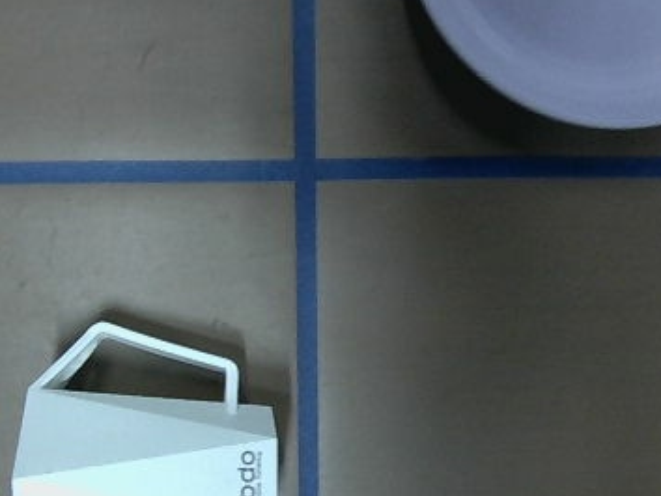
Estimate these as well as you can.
> How far back from the lens is the spot at pixel (191, 276), in mm? Answer in JSON.
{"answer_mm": 404}
> How far away does the spot at pixel (486, 476) sit from the point where this was shot, in mm? Answer in JSON.
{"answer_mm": 432}
> The spot at pixel (351, 71) — depth, in mm? Answer in JSON.
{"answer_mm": 392}
> From the spot at pixel (168, 304), how far is the spot at pixel (191, 276), in mm? Answer in JSON.
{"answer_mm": 17}
